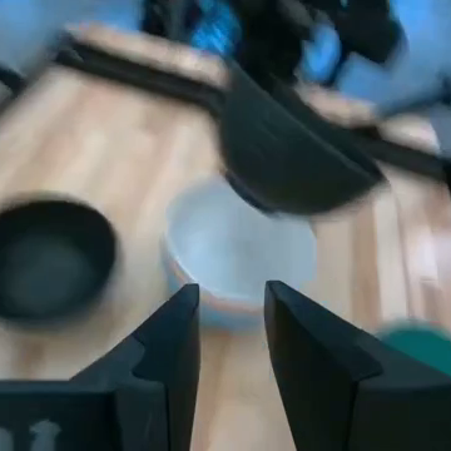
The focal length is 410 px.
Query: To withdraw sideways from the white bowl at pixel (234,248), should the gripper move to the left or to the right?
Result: left
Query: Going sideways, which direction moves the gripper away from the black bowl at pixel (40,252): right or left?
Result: right
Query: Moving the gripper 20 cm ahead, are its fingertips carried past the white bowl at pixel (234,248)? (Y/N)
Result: N
